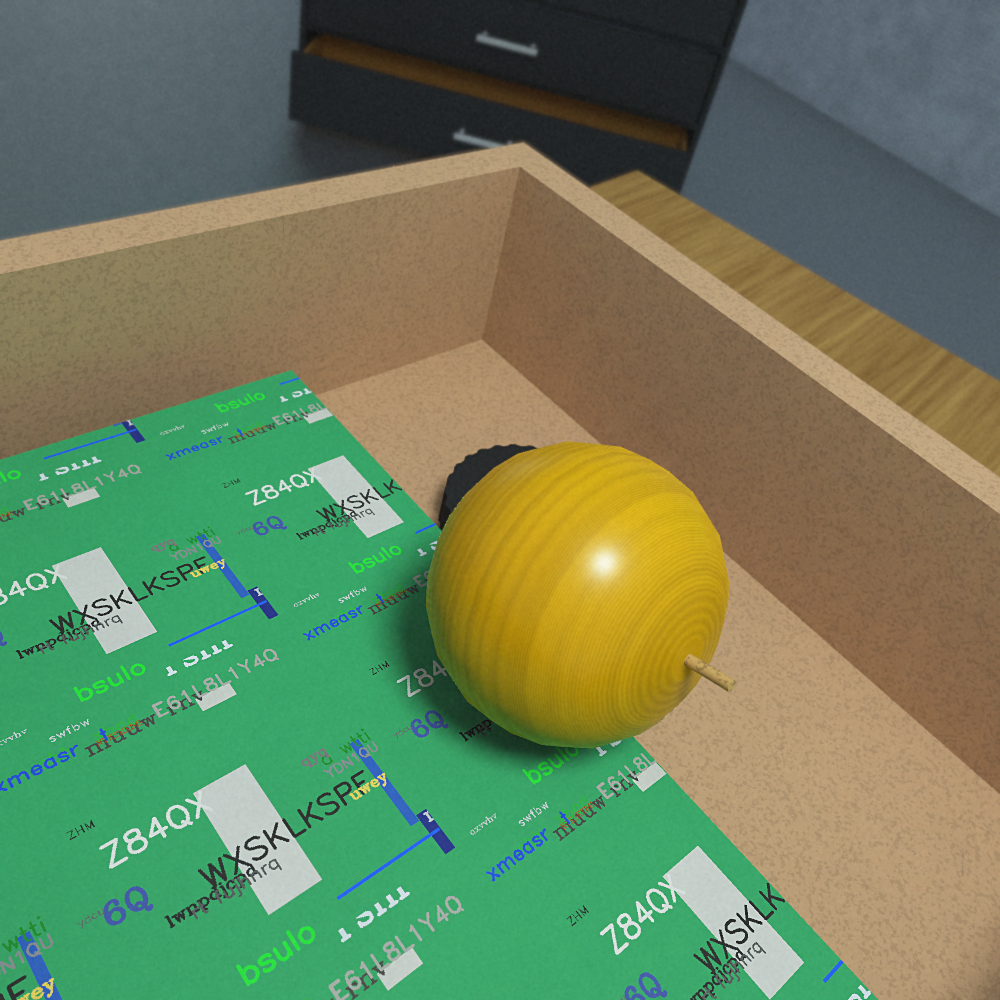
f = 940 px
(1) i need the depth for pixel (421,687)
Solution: about 21.3 centimeters
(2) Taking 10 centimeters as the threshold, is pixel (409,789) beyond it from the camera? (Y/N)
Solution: Y
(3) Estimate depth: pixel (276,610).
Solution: about 22.0 centimeters
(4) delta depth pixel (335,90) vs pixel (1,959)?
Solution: about 158.2 centimeters
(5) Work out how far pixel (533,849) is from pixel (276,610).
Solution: about 8.0 centimeters
